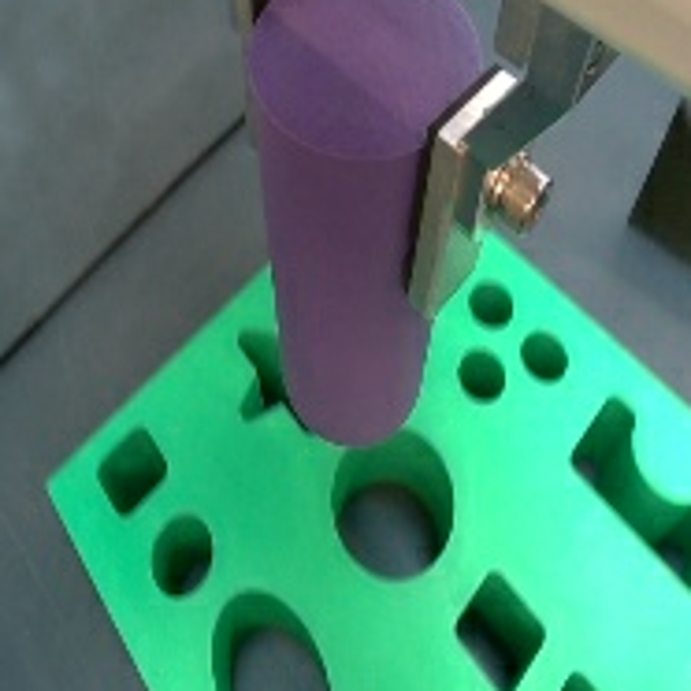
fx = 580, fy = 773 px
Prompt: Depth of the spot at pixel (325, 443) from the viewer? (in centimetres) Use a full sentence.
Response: The distance from the camera to the spot at pixel (325, 443) is 26.6 centimetres.

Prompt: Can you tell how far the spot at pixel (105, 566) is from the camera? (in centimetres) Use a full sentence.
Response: From the lens, the spot at pixel (105, 566) is about 24.3 centimetres away.

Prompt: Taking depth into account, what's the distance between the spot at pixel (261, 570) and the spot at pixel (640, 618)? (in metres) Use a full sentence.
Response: The vector from the spot at pixel (261, 570) to the spot at pixel (640, 618) has a length of 0.151 metres.

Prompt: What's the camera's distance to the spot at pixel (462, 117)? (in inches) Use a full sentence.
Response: Relative to the camera, the spot at pixel (462, 117) sits at a depth of 4.2 inches.

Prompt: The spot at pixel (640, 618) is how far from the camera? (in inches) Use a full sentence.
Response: The range from the camera to the spot at pixel (640, 618) is 9.3 inches.

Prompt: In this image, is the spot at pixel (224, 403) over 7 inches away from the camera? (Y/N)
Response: Y.

